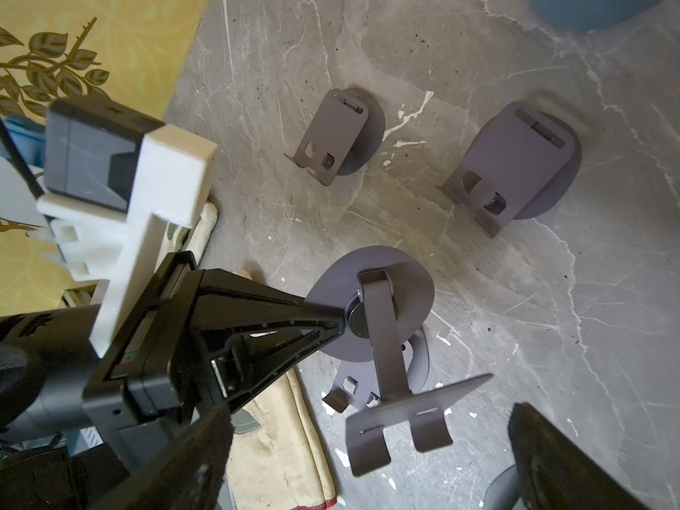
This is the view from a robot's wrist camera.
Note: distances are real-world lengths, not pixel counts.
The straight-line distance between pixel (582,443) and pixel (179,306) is 27 cm.
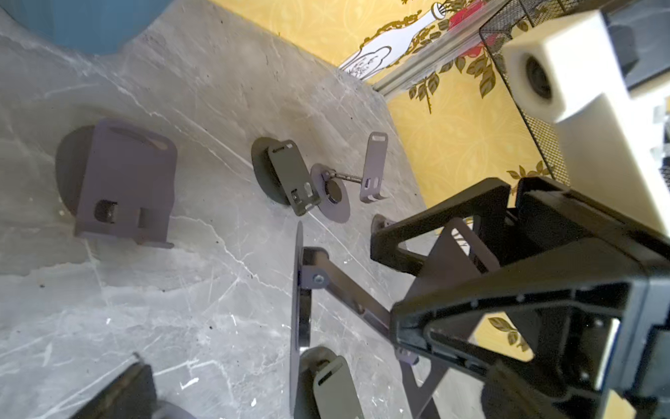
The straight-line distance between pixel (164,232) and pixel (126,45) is 17 cm.
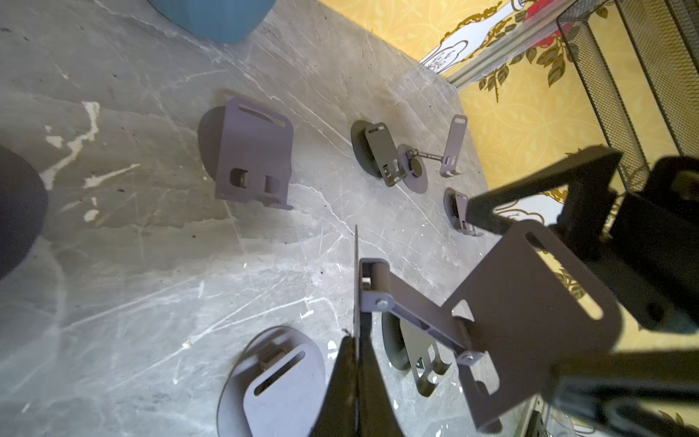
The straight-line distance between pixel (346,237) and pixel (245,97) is 17 cm.
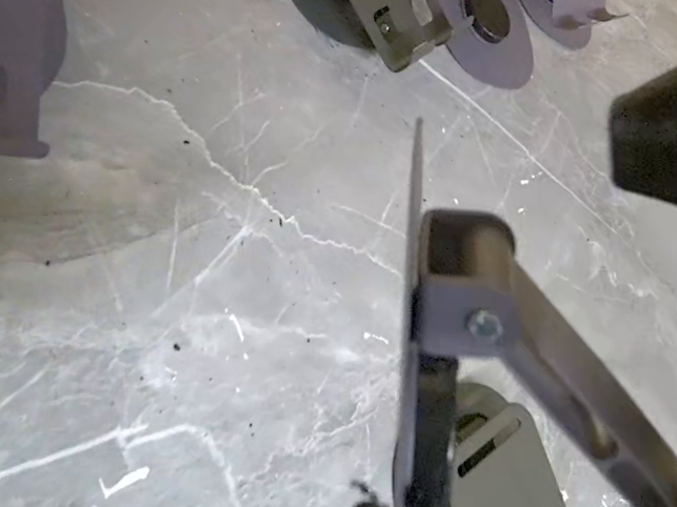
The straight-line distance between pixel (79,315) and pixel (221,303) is 5 cm.
